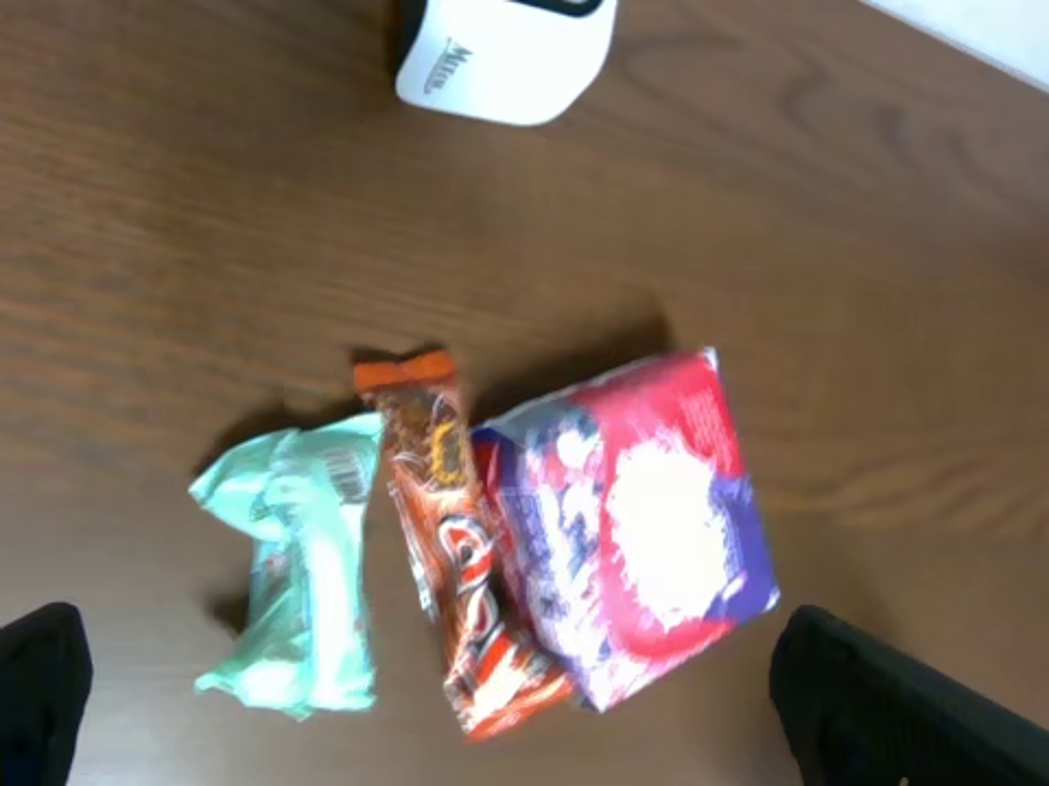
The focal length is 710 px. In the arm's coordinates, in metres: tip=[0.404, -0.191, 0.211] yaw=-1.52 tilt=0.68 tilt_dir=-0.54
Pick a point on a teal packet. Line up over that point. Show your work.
Teal packet: pixel (285, 487)
Where the gripper would land: (214, 519)
Offset right in the picture: about 0.023 m
Offset up in the picture: about 0.013 m
Picture right, in the arm's axes = (cos(yaw), sin(yaw)) = (cos(-1.52), sin(-1.52)) = (0.051, -0.999)
Picture up, in the arm's axes = (-sin(yaw), cos(yaw)) = (0.999, 0.051)
Move = offset right * picture right + offset up * picture up = 0.023 * (0.051, -0.999) + 0.013 * (0.999, 0.051) = (0.014, -0.022) m
Goal = tip + move = (0.404, -0.191) + (0.014, -0.022) = (0.418, -0.213) m
Distance to move = sqrt(0.014^2 + (-0.022)^2) = 0.026 m
Lined up before the move (within 0.02 m)? 0.026 >= 0.02, so no
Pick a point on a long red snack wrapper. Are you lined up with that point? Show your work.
Long red snack wrapper: pixel (503, 680)
Where the gripper would land: (214, 519)
Offset right in the picture: about 0.115 m
Offset up in the picture: about -0.067 m
Picture right, in the arm's axes = (cos(yaw), sin(yaw)) = (cos(-1.52), sin(-1.52)) = (0.051, -0.999)
Picture up, in the arm's axes = (-sin(yaw), cos(yaw)) = (0.999, 0.051)
Move = offset right * picture right + offset up * picture up = 0.115 * (0.051, -0.999) + (-0.067) * (0.999, 0.051) = (-0.061, -0.118) m
Goal = tip + move = (0.404, -0.191) + (-0.061, -0.118) = (0.343, -0.309) m
Distance to move = sqrt((-0.061)^2 + (-0.118)^2) = 0.133 m
Lined up (within 0.02 m)? 0.133 >= 0.02, so no
